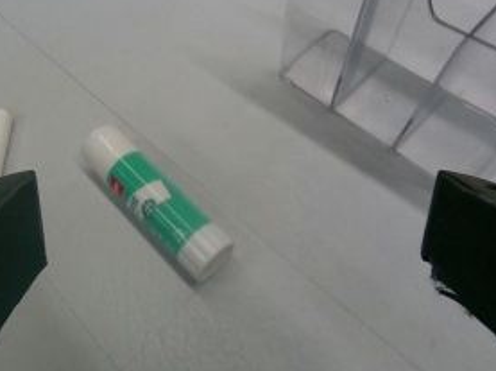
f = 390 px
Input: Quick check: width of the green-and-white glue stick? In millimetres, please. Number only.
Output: 24
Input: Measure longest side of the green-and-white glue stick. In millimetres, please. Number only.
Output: 98
